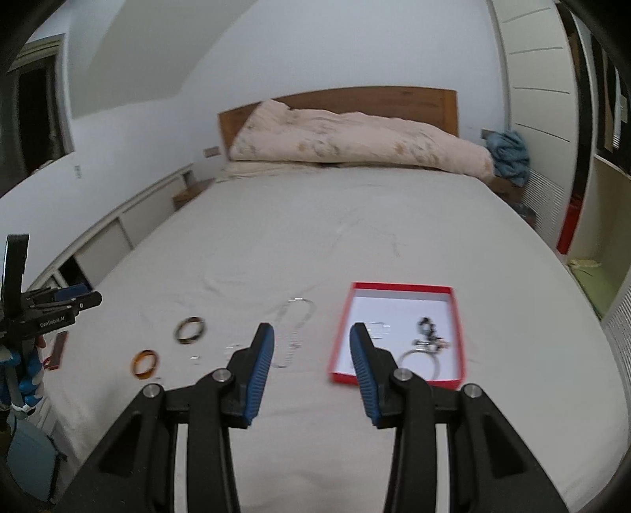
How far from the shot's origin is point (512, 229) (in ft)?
2.040

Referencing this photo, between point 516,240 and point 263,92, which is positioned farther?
point 263,92

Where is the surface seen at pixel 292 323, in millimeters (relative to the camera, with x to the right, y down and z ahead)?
(-40, 115, 467)

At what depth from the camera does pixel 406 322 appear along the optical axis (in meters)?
0.419

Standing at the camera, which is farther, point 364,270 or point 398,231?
point 398,231

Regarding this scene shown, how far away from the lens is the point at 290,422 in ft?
0.997

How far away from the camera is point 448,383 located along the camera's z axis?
0.905 feet

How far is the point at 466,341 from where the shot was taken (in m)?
0.358

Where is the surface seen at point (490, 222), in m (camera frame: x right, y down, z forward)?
(0.626, -0.150, 0.673)

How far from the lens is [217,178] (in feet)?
5.142

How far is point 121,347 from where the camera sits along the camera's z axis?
444 mm

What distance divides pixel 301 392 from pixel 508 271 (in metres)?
0.574

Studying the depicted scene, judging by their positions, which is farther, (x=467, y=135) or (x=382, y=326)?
(x=467, y=135)

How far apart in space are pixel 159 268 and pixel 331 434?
749 mm

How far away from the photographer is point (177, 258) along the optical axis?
0.756m

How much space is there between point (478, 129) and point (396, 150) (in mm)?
932

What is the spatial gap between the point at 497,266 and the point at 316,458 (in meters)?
0.596
